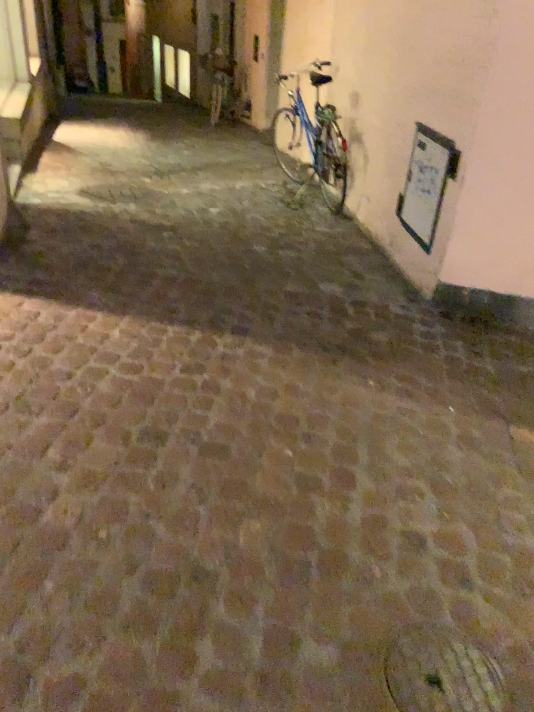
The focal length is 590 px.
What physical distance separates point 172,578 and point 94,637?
227 millimetres

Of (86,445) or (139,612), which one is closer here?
(139,612)

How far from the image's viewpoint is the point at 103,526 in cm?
159

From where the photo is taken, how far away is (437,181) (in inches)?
115

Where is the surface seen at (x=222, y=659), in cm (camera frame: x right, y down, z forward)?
(-10, 69, 131)

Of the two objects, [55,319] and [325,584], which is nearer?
[325,584]

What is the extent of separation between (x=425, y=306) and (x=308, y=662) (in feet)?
6.72

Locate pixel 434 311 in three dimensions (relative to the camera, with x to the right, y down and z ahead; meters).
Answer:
(0.84, -0.18, 2.96)

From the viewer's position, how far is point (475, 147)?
8.58 ft

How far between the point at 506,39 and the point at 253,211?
7.66 feet

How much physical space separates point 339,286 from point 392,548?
1.76m

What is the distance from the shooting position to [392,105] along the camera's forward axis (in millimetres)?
3518

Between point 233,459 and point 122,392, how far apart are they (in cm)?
52

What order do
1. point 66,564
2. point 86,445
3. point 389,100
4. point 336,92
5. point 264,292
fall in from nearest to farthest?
point 66,564, point 86,445, point 264,292, point 389,100, point 336,92

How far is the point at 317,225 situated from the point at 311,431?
8.16 ft

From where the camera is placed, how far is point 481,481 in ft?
6.32

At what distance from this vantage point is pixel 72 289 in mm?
2828

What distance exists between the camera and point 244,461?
188 centimetres

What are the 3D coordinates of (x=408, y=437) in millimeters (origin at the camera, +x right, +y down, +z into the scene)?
(505, 312, 2078)

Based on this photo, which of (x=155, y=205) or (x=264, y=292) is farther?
(x=155, y=205)

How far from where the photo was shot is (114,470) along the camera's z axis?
5.81ft

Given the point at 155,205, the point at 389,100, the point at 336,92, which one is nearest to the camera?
the point at 389,100

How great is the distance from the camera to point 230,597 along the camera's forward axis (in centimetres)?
145
